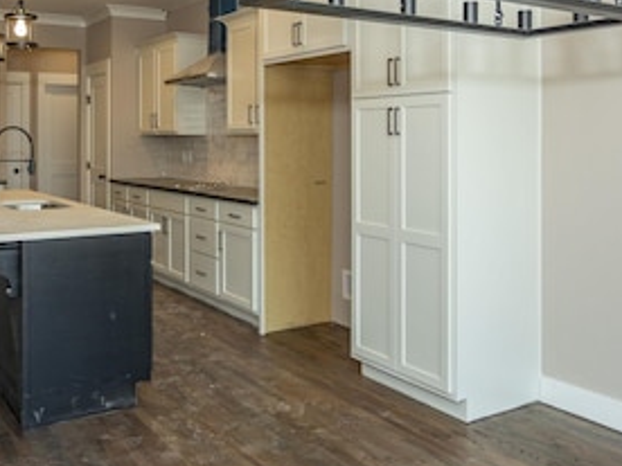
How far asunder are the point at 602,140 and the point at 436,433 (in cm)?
154

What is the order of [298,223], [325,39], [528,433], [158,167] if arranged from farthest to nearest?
[158,167] > [298,223] > [325,39] > [528,433]

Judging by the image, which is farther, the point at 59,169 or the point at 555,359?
the point at 59,169

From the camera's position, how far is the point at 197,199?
5449mm

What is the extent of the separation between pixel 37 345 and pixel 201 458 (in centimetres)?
92

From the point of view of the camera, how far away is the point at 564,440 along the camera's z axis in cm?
333

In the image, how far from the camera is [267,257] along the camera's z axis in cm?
484

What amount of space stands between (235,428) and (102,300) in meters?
0.86

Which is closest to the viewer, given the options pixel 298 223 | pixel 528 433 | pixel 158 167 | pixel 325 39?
pixel 528 433

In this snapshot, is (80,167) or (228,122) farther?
(80,167)

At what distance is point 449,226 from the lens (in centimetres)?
335

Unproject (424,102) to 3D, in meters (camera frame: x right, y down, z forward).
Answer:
(0.54, -0.64, 3.40)

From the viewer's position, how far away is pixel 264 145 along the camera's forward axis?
15.3 ft

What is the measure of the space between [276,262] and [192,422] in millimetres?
1676

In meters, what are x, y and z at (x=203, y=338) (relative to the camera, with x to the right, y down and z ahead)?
(-0.72, 0.68, 4.71)

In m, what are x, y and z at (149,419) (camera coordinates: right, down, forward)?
(-0.77, 0.87, 3.39)

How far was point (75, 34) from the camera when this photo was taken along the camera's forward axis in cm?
735

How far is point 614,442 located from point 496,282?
81 centimetres

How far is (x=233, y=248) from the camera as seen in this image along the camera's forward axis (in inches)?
200

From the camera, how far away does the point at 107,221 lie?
3.52 m

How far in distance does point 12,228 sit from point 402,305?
1940 mm

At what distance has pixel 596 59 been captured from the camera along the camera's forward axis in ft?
10.9

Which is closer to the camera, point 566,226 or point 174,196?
point 566,226
